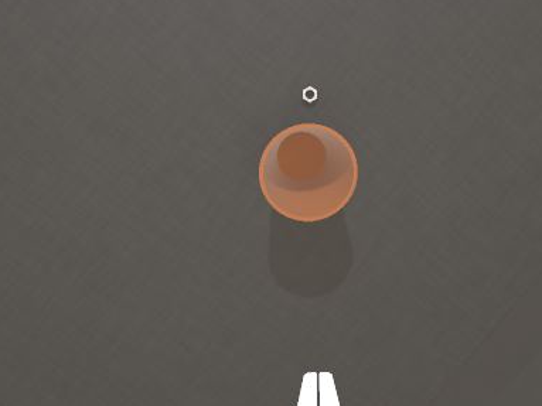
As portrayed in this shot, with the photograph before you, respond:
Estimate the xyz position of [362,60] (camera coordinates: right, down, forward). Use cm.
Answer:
(8.6, -13.4, 44.2)

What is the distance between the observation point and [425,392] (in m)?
0.519

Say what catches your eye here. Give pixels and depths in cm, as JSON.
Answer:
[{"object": "cup", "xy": [307, 171], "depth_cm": 46.3}]

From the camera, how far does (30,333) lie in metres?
0.504

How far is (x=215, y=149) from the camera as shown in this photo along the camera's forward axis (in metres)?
0.463

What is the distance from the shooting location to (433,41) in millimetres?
437

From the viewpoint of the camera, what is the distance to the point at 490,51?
439 millimetres

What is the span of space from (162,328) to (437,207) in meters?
0.293

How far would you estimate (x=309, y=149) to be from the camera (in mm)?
458

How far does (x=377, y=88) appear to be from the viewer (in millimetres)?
448

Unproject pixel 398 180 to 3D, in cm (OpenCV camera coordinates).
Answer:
(12.5, -2.2, 46.8)

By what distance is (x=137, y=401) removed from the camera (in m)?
0.520
